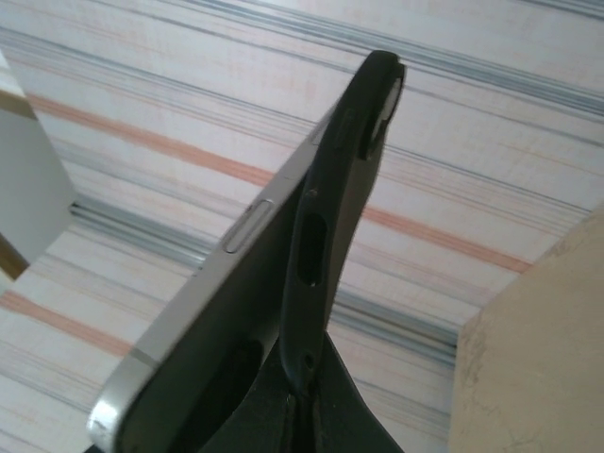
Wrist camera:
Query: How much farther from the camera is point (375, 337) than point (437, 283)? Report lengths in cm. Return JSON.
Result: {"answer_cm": 12}
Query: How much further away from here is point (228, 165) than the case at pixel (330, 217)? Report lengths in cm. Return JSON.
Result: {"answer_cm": 55}
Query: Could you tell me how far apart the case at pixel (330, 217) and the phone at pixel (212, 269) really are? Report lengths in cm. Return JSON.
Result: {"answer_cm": 3}
